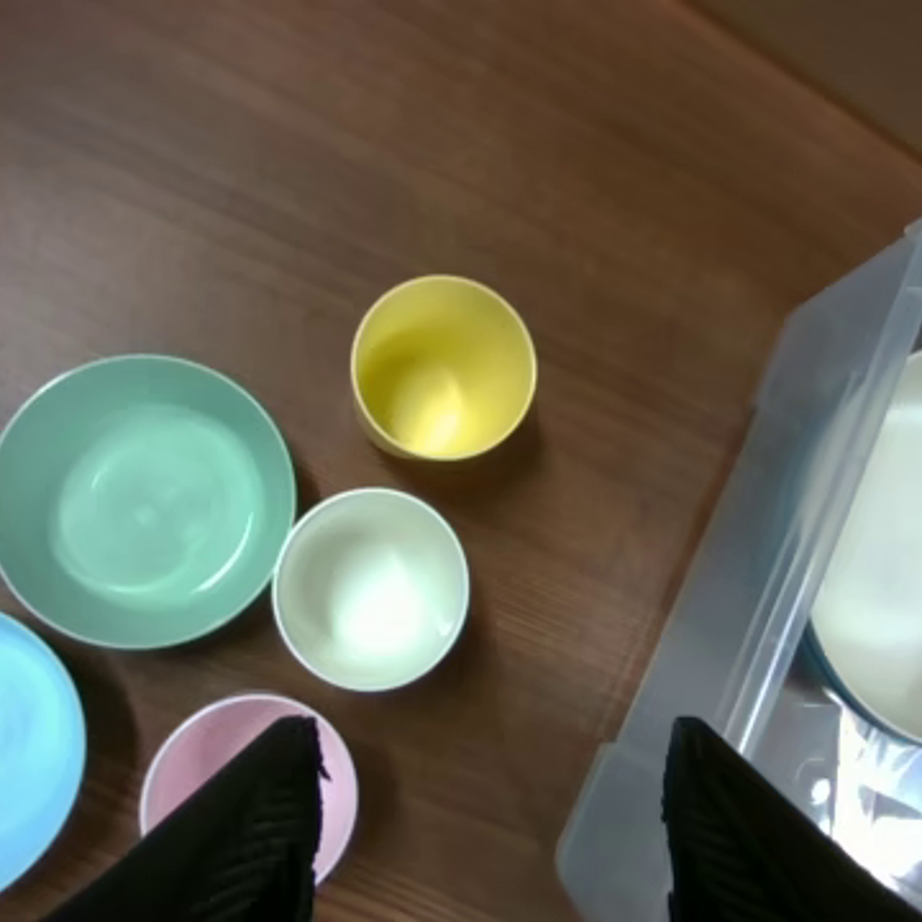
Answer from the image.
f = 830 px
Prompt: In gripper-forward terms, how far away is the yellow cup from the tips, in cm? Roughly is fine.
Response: 33 cm

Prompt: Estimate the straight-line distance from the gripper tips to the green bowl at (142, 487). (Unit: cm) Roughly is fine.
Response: 33 cm

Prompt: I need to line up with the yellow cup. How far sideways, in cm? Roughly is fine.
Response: left: 3 cm

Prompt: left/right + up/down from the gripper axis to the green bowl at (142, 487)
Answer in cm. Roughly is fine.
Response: left: 16 cm; down: 11 cm

